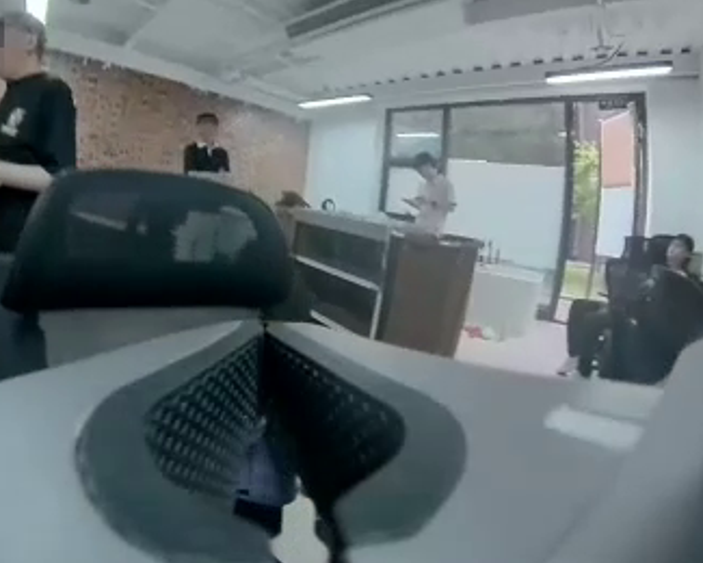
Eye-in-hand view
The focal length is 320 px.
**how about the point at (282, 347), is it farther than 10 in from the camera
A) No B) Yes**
A

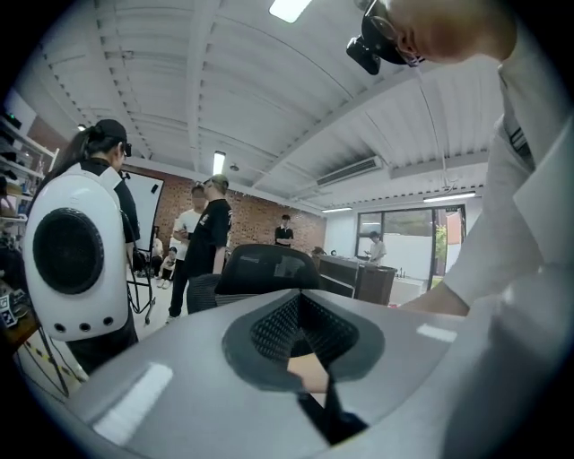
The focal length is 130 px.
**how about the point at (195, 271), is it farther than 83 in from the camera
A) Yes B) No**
B

